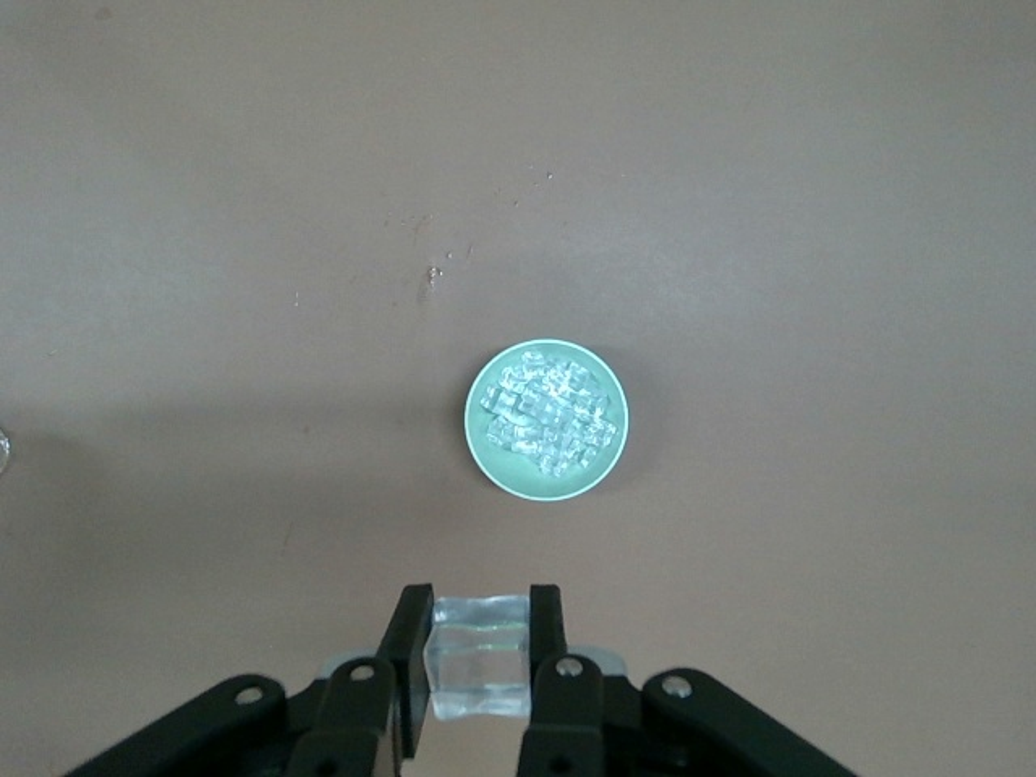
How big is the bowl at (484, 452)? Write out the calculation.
Physical size ≈ 13.9 cm
Edges: (465, 420), (628, 420)
Size in pixels = 628 - 465 = 163 px
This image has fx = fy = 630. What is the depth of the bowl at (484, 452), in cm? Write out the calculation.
Distance = focal length * physical size / size in pixels = 630 * 13.9 / 163 = 53.7 cm
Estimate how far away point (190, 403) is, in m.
0.575
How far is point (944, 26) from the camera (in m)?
0.525
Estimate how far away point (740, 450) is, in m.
0.568
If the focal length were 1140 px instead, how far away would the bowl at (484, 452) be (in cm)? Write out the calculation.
Distance = focal length * physical size / size in pixels = 1140 * 13.9 / 163 = 97.2 cm
